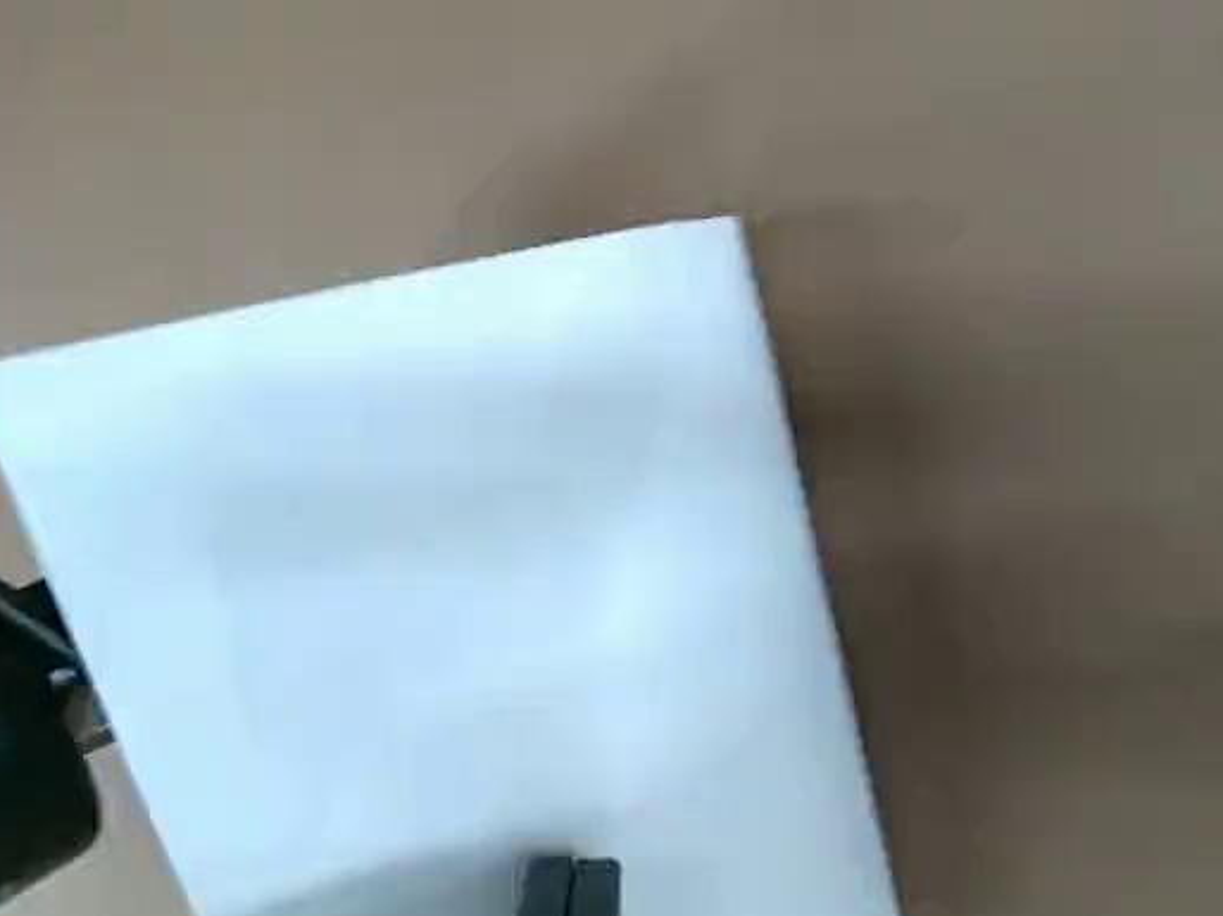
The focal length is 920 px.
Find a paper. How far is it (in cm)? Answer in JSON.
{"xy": [431, 569], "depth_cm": 14.7}
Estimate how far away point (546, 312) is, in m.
0.146
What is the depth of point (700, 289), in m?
0.163
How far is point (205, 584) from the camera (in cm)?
14.1
